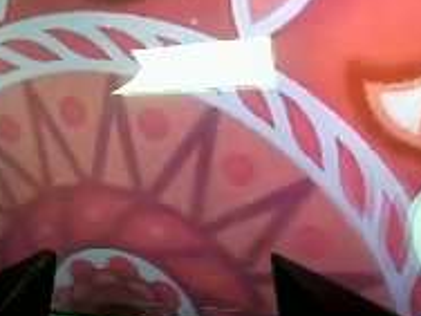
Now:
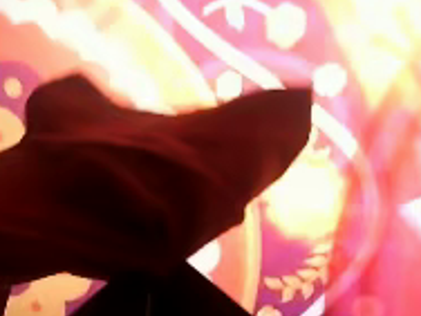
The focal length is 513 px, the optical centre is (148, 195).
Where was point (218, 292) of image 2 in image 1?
on the gripper
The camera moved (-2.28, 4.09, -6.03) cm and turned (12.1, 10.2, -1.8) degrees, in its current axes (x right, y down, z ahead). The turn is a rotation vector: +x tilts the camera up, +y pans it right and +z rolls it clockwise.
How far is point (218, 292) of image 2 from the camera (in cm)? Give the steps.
Same point in image 1: it moves with the camera, so can't triangulate
Depth ≈ 13.0 cm
